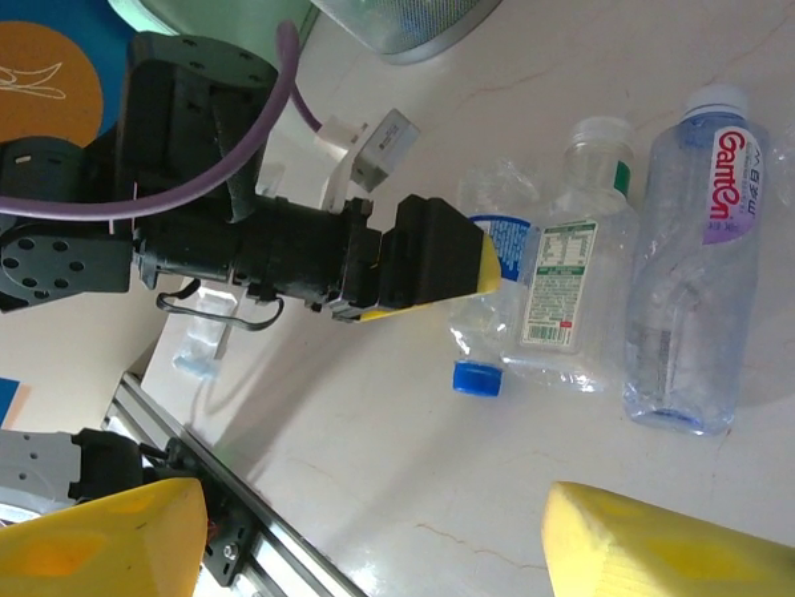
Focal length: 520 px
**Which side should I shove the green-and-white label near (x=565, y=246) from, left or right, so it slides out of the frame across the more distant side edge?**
right

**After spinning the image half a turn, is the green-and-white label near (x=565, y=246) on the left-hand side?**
yes

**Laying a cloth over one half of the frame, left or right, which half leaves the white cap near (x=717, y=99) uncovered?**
left

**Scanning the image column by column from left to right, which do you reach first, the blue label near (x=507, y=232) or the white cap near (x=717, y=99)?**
the blue label

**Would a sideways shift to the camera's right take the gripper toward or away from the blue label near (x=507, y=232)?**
toward

